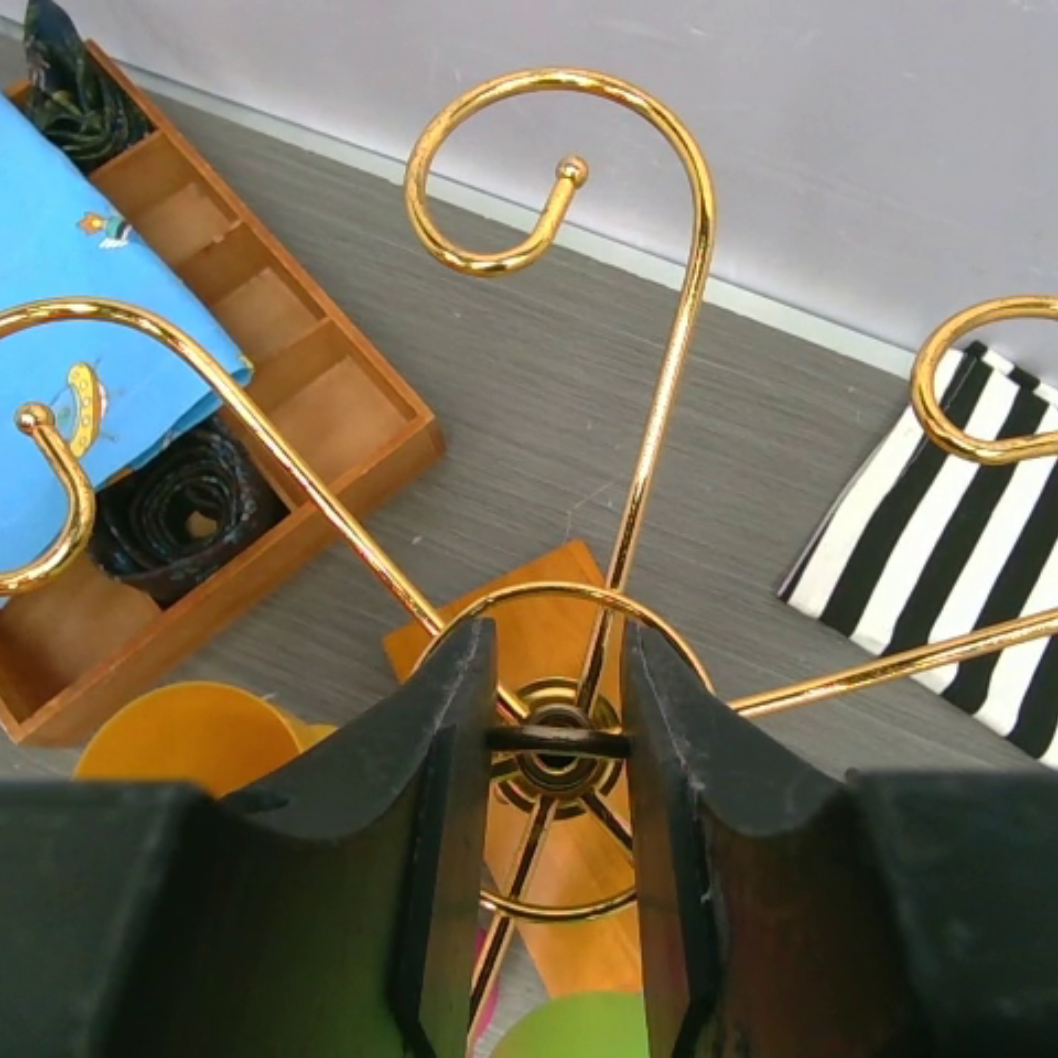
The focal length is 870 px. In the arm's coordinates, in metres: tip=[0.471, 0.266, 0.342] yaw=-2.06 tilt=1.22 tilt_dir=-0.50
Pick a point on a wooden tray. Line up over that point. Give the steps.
Wooden tray: at (56, 660)
Spot straight below the gripper: (555, 783)
Gap right in the image: about -0.271 m
Gap up in the image: about 0.065 m
Image right, in the arm's axes = (cos(yaw), sin(yaw)) = (cos(-2.06), sin(-2.06)) = (-0.470, -0.883)
Image up, in the arm's axes = (-sin(yaw), cos(yaw)) = (0.883, -0.470)
Move = gap right * image right + gap up * image up = -0.271 * (-0.470, -0.883) + 0.065 * (0.883, -0.470) = (0.185, 0.209) m
Goal = tip + move = (0.471, 0.266) + (0.185, 0.209) = (0.656, 0.475) m
Distance to move = sqrt(0.185^2 + 0.209^2) = 0.279 m
Already lined up (within 0.02 m)? 0.279 >= 0.02, so no
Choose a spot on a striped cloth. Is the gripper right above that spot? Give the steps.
Striped cloth: at (942, 545)
Spot straight below the gripper: (555, 783)
Gap right in the image: about 0.216 m
Gap up in the image: about 0.126 m
Image right, in the arm's axes = (cos(yaw), sin(yaw)) = (cos(-2.06), sin(-2.06)) = (-0.470, -0.883)
Image up, in the arm's axes = (-sin(yaw), cos(yaw)) = (0.883, -0.470)
Move = gap right * image right + gap up * image up = 0.216 * (-0.470, -0.883) + 0.126 * (0.883, -0.470) = (0.010, -0.250) m
Goal = tip + move = (0.471, 0.266) + (0.010, -0.250) = (0.481, 0.016) m
Distance to move = sqrt(0.010^2 + (-0.250)^2) = 0.250 m
Lined up (within 0.02 m)? 0.250 >= 0.02, so no
